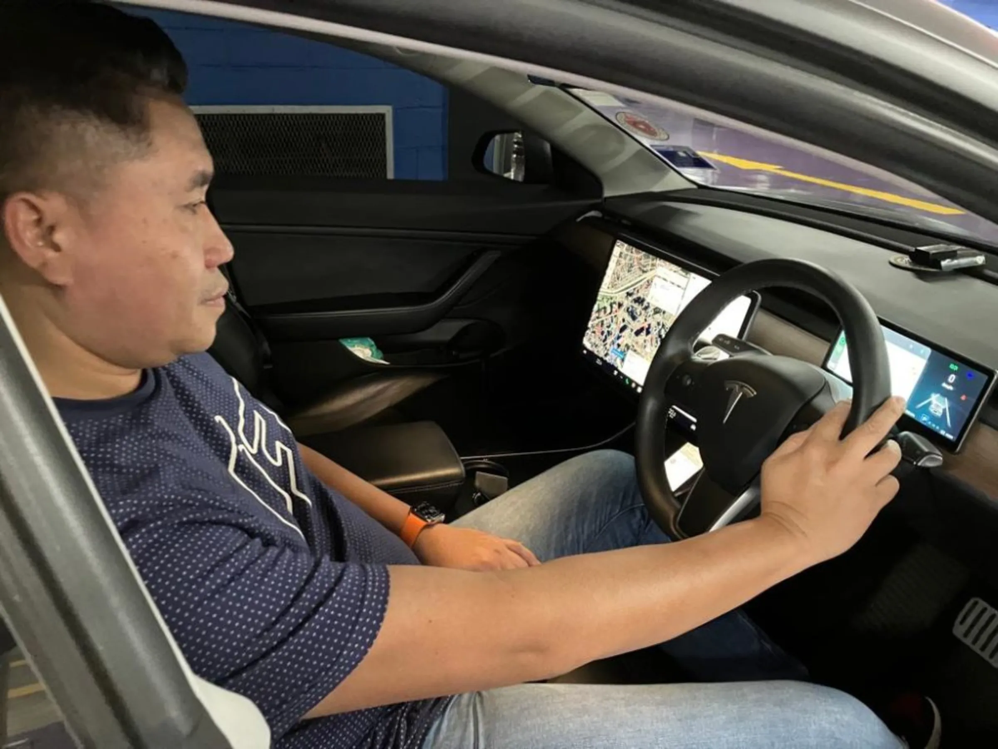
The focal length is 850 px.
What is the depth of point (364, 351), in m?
2.187
